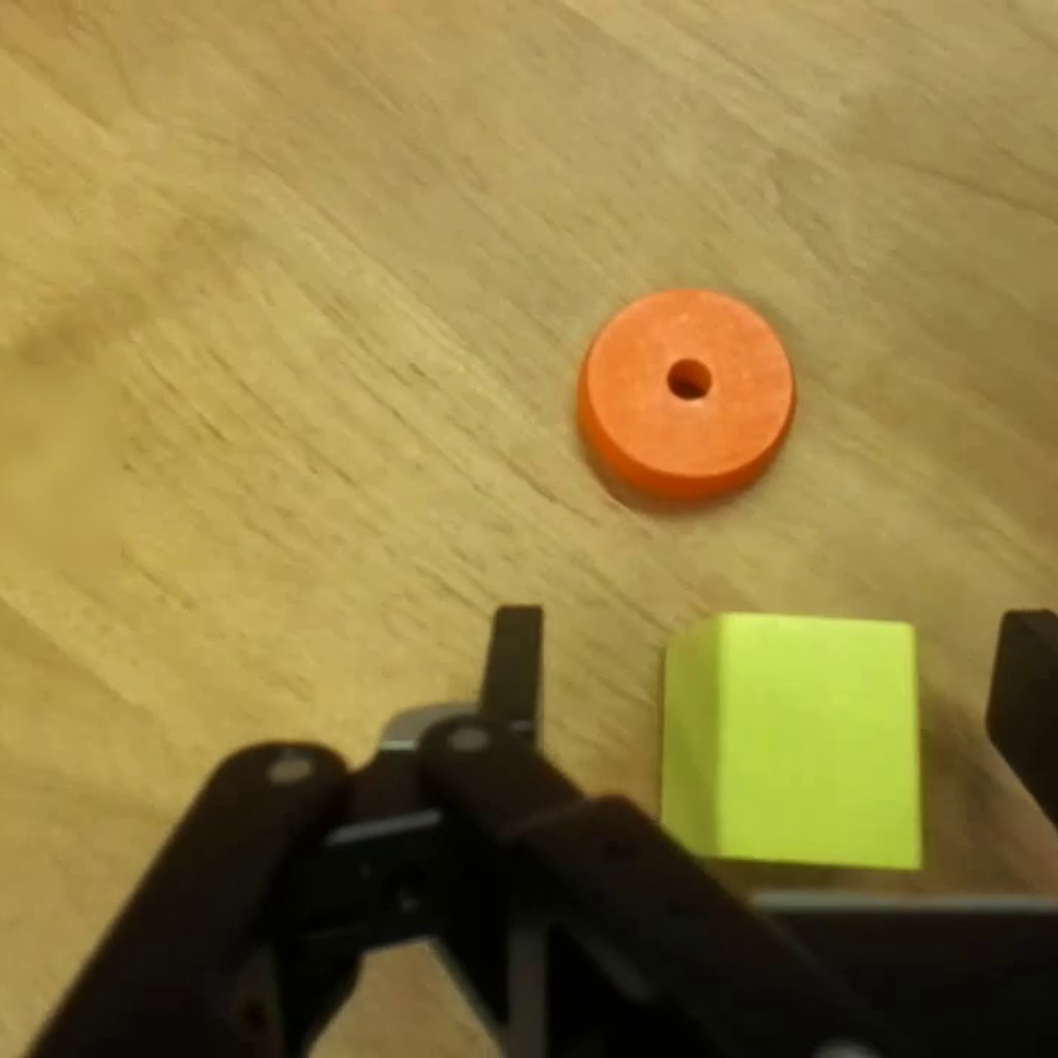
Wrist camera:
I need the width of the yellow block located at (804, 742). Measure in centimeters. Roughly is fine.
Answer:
Approximately 4 centimeters.
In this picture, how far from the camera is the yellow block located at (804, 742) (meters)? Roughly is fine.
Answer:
Approximately 0.15 meters.
